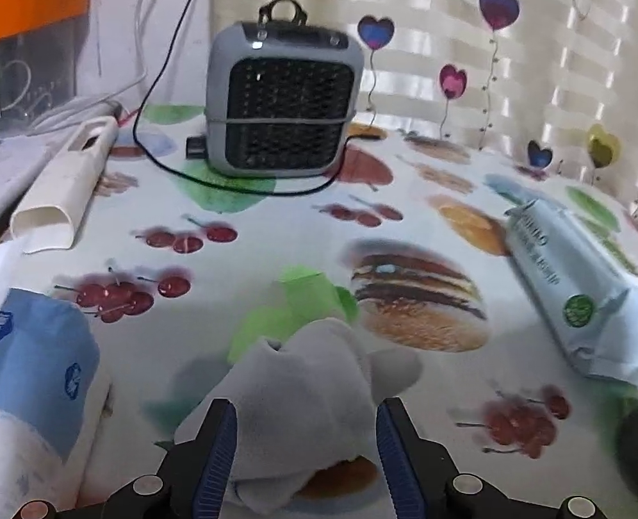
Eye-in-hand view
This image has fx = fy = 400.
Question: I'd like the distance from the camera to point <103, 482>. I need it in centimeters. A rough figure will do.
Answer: 13 cm

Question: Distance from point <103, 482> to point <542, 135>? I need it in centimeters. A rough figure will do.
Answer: 66 cm

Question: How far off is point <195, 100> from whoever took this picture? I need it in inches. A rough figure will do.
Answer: 20 in

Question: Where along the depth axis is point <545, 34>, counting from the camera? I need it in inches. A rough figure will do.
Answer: 17 in

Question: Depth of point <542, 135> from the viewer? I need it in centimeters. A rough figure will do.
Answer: 53 cm

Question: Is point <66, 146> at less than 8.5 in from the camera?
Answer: nope

